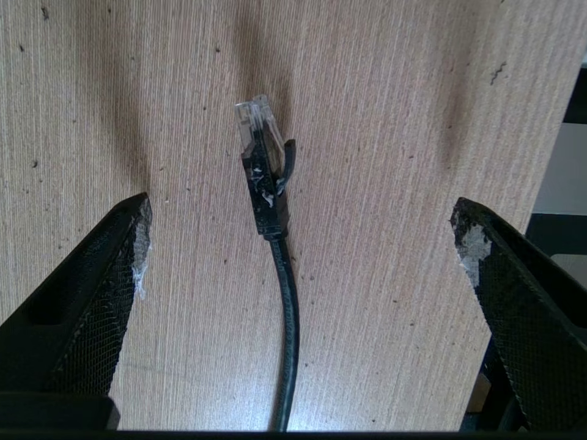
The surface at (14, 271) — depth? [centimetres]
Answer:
13.0 centimetres.
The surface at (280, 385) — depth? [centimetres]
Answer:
15.3 centimetres.
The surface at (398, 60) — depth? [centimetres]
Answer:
12.5 centimetres.
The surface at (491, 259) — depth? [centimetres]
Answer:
10.0 centimetres.
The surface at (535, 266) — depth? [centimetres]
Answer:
9.2 centimetres.
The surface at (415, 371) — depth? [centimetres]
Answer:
15.8 centimetres.
